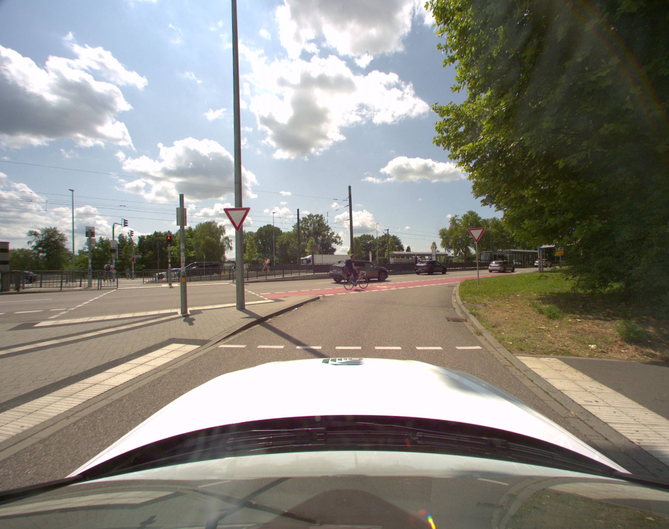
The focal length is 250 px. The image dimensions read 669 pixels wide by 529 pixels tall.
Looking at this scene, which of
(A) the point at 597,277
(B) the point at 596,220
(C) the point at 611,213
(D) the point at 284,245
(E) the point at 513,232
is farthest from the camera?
(D) the point at 284,245

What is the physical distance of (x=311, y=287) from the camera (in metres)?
15.0

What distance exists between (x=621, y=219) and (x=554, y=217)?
1.60 meters

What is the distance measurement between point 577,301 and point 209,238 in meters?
71.1

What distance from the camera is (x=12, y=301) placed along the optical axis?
1002 cm

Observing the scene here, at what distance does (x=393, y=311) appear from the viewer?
779 centimetres

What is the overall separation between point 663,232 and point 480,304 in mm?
4264

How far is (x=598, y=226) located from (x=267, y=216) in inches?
359

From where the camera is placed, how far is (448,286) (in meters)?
14.6

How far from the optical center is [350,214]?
82.1 feet

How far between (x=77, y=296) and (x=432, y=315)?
15280 mm

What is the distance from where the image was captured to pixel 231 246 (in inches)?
2824

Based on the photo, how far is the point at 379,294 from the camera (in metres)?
11.8

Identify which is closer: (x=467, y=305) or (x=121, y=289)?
(x=467, y=305)

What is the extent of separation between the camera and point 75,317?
707 centimetres

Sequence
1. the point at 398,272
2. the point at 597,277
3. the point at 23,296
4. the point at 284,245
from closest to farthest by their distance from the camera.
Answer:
1. the point at 597,277
2. the point at 23,296
3. the point at 398,272
4. the point at 284,245

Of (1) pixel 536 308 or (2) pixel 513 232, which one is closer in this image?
(1) pixel 536 308

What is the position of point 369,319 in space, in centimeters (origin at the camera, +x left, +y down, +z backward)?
(-83, 149, -670)

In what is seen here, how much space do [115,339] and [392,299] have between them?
27.3 feet

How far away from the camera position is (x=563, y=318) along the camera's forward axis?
5594 mm

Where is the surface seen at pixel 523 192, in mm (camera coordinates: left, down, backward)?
(-7392, -2798, -10017)

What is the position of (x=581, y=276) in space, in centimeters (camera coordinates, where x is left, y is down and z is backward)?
(-568, 31, -586)

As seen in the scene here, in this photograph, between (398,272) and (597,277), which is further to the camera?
(398,272)
